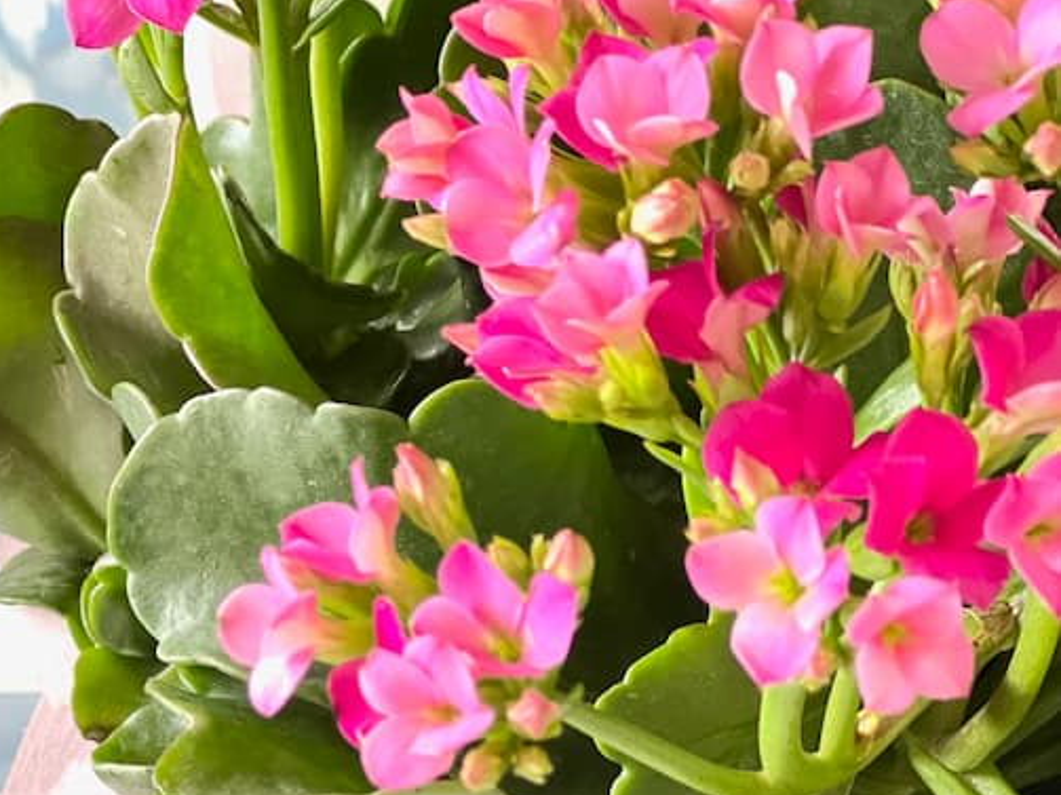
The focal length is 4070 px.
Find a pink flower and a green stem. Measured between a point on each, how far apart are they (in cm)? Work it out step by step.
Pink flower: pixel (935, 505), depth ≈ 37.8 cm
Green stem: pixel (290, 125), depth ≈ 47.5 cm
Gap in the image plane ≈ 8.0 cm
Depth gap = 47.5 - 37.8 = 9.7 cm
Total distance = √(gap in the image plane² + depth gap²) = √(8.0² + 9.7²) = 12.6 cm
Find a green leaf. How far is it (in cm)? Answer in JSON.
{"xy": [15, 395], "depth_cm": 49.3}
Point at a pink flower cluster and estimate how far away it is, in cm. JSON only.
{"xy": [629, 150], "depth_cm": 38.4}
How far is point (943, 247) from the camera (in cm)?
39.0
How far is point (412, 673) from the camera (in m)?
0.375
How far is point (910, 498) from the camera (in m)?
0.374
